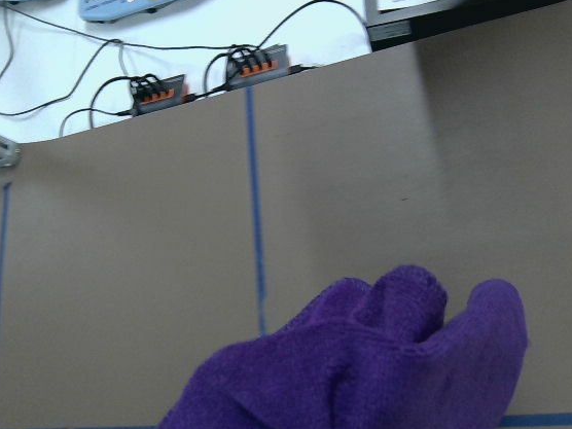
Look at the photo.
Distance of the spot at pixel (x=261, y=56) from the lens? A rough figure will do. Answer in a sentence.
Relative to the camera, the spot at pixel (x=261, y=56) sits at a depth of 67 cm.
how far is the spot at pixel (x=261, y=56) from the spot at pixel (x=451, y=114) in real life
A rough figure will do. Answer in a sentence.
Going straight from the spot at pixel (x=451, y=114) to the spot at pixel (x=261, y=56) covers 29 cm.
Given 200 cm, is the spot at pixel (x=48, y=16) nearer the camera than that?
yes
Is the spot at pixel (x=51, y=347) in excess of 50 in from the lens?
no
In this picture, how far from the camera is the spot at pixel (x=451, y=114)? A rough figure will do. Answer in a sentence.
In camera coordinates, the spot at pixel (x=451, y=114) has a depth of 50 cm.
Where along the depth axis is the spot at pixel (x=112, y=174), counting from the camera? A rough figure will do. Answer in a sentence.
The depth of the spot at pixel (x=112, y=174) is 64 cm.
